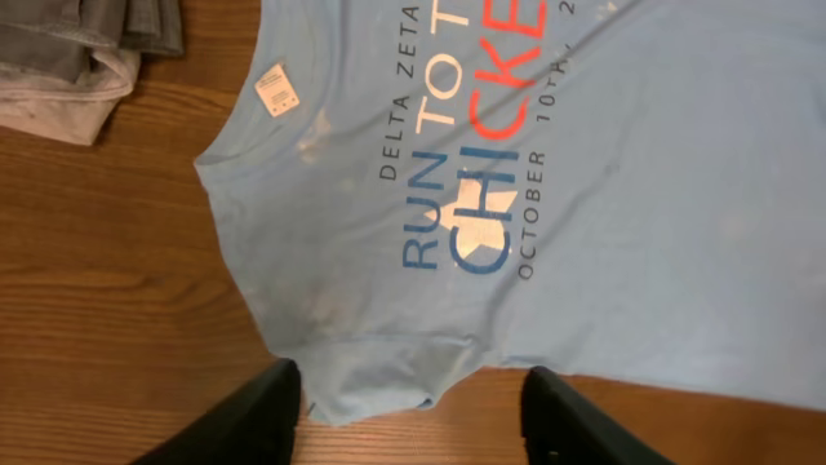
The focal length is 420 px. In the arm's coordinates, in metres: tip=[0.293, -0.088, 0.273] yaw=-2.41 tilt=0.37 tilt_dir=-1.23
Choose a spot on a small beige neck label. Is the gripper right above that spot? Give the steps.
Small beige neck label: pixel (276, 92)
Spot straight below the gripper: (367, 235)
Error right in the picture ≈ -0.074 m
Error up in the picture ≈ 0.120 m
Picture right, in the arm's axes = (cos(yaw), sin(yaw)) = (cos(-2.41), sin(-2.41)) = (-0.744, -0.668)
Picture up, in the arm's axes = (-sin(yaw), cos(yaw)) = (0.668, -0.744)
Move = error right * picture right + error up * picture up = -0.074 * (-0.744, -0.668) + 0.120 * (0.668, -0.744) = (0.135, -0.040) m
New position = tip + move = (0.293, -0.088) + (0.135, -0.040) = (0.428, -0.128) m
Distance to move = sqrt(0.135^2 + (-0.040)^2) = 0.141 m
Lined up (within 0.02 m)? 0.141 >= 0.02, so no
